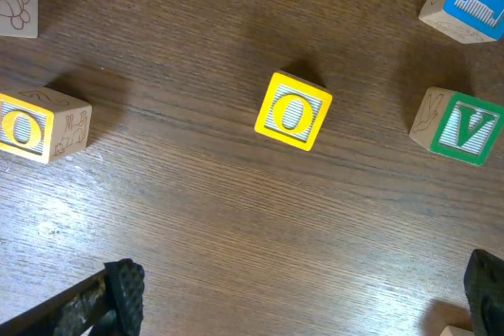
Is the fingertip distance to the block located at <40, 118> shorter than 100 millimeters? No.
